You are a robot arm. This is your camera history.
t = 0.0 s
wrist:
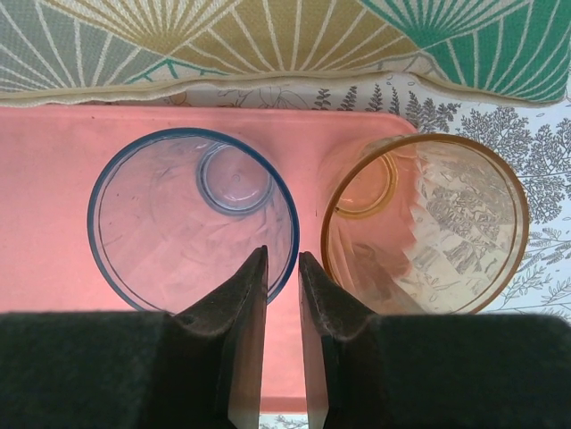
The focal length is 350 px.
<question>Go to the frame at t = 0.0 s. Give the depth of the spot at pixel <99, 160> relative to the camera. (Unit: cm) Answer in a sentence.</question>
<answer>From the lens, the spot at pixel <99, 160> is about 26.8 centimetres away.</answer>
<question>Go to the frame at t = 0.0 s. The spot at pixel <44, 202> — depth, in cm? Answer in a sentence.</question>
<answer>The spot at pixel <44, 202> appears at a camera distance of 27.6 centimetres.</answer>
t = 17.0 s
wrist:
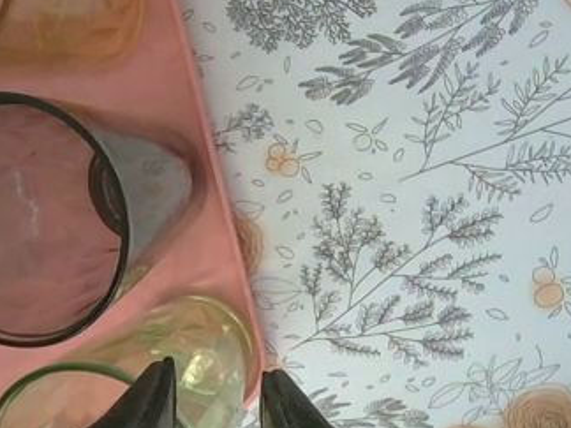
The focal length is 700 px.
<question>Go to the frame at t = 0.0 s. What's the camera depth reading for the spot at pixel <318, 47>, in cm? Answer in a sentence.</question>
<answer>From the lens, the spot at pixel <318, 47> is about 16.5 centimetres away.</answer>
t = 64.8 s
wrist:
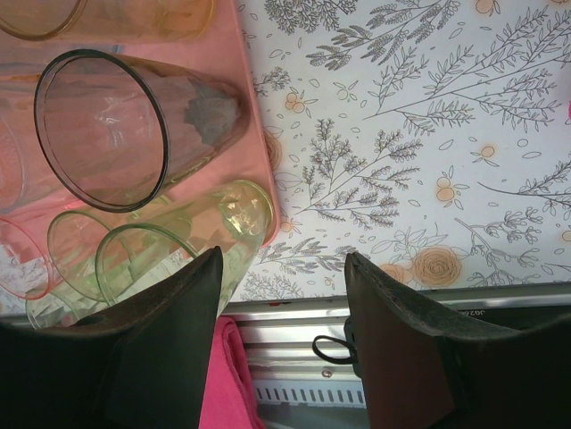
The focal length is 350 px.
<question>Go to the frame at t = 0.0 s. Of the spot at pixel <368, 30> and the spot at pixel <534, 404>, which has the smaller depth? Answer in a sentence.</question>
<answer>Between the spot at pixel <534, 404> and the spot at pixel <368, 30>, the nearer to the camera turns out to be the spot at pixel <534, 404>.</answer>
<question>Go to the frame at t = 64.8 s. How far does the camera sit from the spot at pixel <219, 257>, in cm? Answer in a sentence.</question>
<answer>The depth at the spot at pixel <219, 257> is 14.4 centimetres.</answer>
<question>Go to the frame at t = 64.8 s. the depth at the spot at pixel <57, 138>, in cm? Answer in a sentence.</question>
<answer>The camera sees the spot at pixel <57, 138> at a depth of 19.3 centimetres.</answer>
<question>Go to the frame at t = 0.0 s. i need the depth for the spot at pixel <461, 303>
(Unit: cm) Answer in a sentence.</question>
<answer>The spot at pixel <461, 303> is at a depth of 15.3 centimetres.</answer>
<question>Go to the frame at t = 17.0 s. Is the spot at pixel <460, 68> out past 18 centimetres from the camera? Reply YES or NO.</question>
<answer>YES</answer>
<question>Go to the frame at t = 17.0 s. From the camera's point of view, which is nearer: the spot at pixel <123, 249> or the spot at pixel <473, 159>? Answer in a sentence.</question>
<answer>Between the spot at pixel <123, 249> and the spot at pixel <473, 159>, the one closer to the camera is the spot at pixel <123, 249>.</answer>
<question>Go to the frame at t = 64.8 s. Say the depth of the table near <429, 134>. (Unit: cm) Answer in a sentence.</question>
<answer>The estimated depth of the table near <429, 134> from the camera is 26.6 centimetres.</answer>
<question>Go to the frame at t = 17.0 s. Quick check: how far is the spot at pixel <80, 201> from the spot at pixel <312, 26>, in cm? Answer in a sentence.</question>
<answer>Taking depth into account, the spot at pixel <80, 201> and the spot at pixel <312, 26> are 13.8 centimetres apart.</answer>
